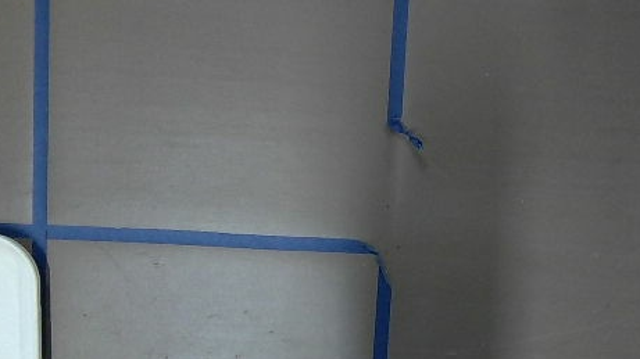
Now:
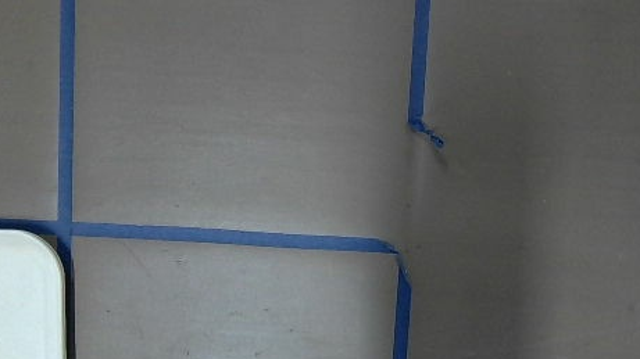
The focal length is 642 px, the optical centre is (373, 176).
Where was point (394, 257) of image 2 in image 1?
[374, 257]
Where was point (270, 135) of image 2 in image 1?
[248, 136]
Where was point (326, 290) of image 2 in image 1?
[306, 291]
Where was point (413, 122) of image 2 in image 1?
[392, 123]
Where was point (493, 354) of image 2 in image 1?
[472, 353]
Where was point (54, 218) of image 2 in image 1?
[29, 221]
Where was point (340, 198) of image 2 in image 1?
[320, 200]
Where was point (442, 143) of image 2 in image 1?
[420, 144]
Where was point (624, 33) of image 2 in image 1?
[599, 35]
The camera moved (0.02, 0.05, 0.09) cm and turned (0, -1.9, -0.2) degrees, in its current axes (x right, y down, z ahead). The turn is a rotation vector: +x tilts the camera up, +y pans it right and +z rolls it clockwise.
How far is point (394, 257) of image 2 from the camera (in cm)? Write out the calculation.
Match in image 1: (374, 257)
Lens distortion: small
Corrected for the turn = (374, 257) rotated by (0, 1.9, 0.2) degrees = (395, 257)
Shift in x = 395 − 394 = 1 px, too small to triangulate
Depth by eye ≈ 44.9 cm
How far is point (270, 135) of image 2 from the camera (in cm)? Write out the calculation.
Match in image 1: (248, 136)
Lens distortion: small
Corrected for the turn = (248, 136) rotated by (0, 1.9, 0.2) degrees = (270, 136)
Shift in y = 136 − 135 = 1 px, too small to triangulate
Depth by eye ≈ 44.1 cm
